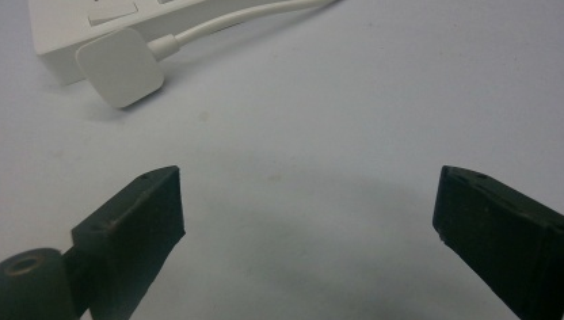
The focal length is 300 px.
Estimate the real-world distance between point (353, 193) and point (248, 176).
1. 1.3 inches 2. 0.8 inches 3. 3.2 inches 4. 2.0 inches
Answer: 4.
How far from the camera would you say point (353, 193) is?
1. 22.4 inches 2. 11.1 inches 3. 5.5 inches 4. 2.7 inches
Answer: 3.
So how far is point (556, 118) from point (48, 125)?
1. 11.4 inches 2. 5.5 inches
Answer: 1.
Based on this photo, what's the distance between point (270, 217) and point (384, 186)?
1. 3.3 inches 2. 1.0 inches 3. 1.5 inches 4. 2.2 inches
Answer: 4.
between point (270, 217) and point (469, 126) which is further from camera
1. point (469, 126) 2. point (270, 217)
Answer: 1.
